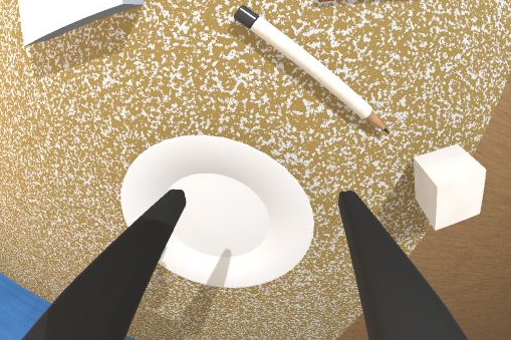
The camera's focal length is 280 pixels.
Robot, how far forward along the tool axis is the plate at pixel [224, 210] from your fingertips? [inches] No need to be exact. Just the number.
4
hand lined up w/ pixel [251, 27] to within 1 inch? Return a boolean.
false
Is the robot's tool lined up with the hex key, allowing 2 inches of error? Return a boolean.
false
From this vantage point, how far off is the marker? [inches] No need to be exact. Just the number.
7
